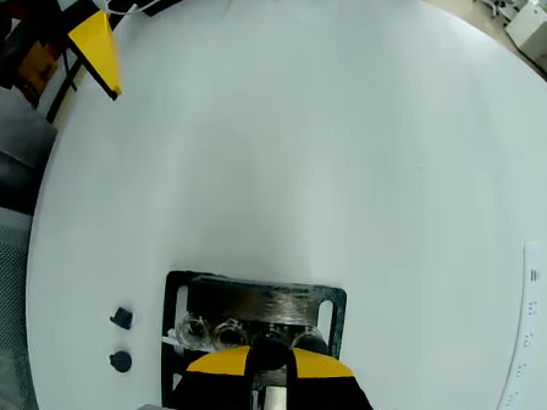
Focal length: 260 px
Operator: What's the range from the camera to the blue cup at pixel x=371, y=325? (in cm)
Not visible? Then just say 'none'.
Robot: none
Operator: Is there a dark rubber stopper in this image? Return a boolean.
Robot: true
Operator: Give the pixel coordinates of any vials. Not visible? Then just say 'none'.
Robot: x=191, y=332
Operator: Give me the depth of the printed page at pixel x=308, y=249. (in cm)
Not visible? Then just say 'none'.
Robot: none
